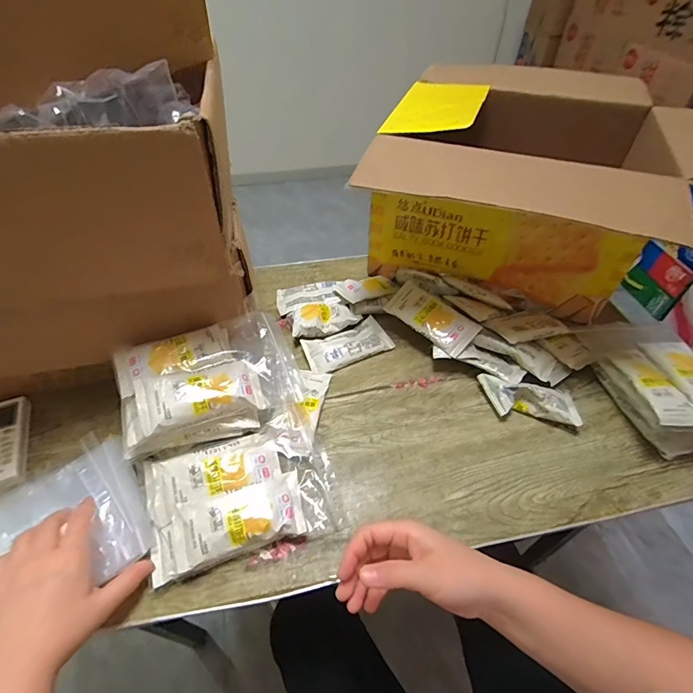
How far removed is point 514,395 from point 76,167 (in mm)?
548

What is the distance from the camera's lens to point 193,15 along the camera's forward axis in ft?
1.361

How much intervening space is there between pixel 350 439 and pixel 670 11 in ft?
7.531

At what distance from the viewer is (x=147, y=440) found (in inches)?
17.57

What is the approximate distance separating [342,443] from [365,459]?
0.036 metres

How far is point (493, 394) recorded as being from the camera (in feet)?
1.808

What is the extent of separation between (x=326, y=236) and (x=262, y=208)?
0.376 metres

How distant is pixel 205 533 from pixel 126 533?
0.314ft

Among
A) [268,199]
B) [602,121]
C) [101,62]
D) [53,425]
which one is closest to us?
[101,62]

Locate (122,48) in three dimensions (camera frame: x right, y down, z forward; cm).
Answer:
(-21.8, -29.1, 39.0)

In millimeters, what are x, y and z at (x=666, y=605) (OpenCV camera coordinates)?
(814, 660, 1019)

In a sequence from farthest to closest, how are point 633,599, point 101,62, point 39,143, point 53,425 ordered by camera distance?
point 633,599 > point 53,425 > point 101,62 > point 39,143

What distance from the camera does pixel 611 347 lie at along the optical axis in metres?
0.583

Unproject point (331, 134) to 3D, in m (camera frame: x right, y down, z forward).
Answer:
(-0.070, -0.993, 1.874)

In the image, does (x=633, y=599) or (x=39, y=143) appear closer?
(x=39, y=143)

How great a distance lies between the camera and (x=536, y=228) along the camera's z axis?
0.609 m

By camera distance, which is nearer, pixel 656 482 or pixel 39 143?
pixel 39 143

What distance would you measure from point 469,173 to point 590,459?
1.343ft

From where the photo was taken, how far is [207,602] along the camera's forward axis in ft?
1.325

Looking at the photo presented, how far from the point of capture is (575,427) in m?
0.531

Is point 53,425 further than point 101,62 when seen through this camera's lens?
Yes

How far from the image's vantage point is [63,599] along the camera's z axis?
1.129 feet

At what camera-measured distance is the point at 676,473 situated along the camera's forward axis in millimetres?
495
